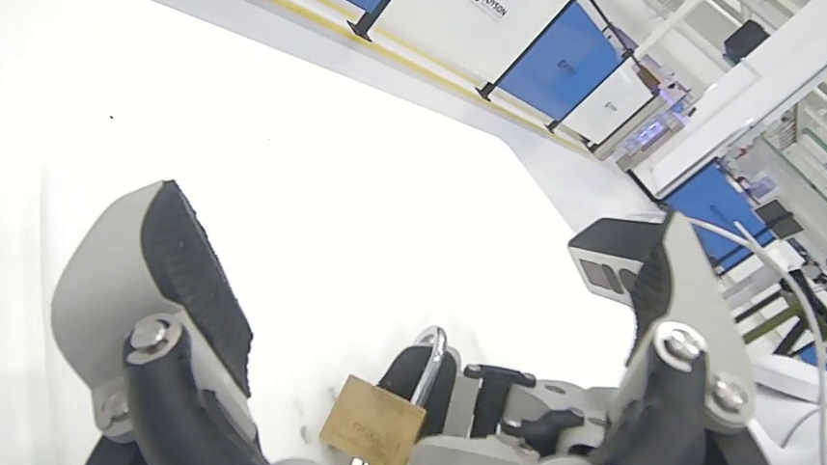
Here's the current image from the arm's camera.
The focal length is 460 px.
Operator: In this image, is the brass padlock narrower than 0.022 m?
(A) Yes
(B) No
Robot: B
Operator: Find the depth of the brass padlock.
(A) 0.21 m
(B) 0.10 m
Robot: A
